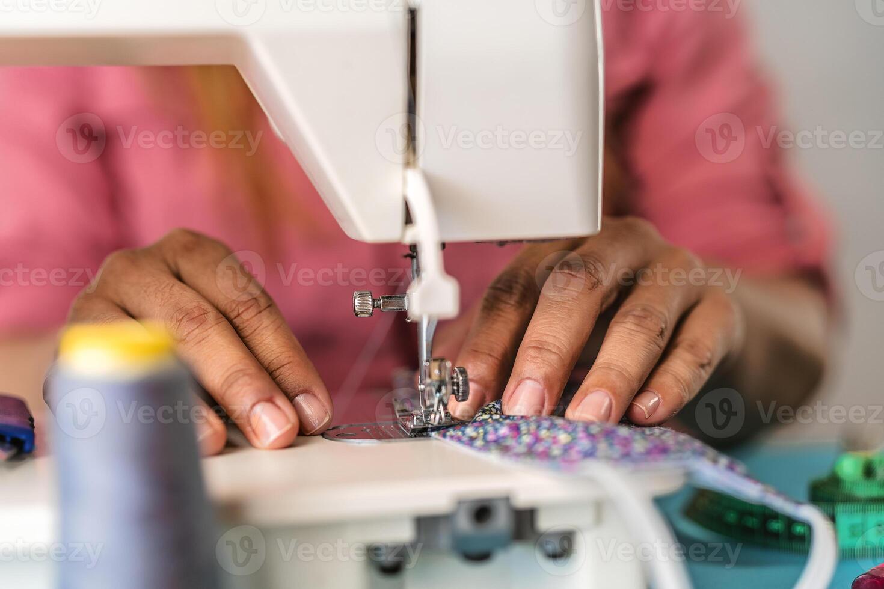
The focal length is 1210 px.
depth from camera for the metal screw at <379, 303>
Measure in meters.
0.458m
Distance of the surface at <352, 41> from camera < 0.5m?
yep
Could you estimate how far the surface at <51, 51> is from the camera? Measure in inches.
16.8in
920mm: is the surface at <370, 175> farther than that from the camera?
nope
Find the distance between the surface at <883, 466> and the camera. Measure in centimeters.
50.6cm
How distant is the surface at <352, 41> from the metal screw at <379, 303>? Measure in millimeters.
99mm
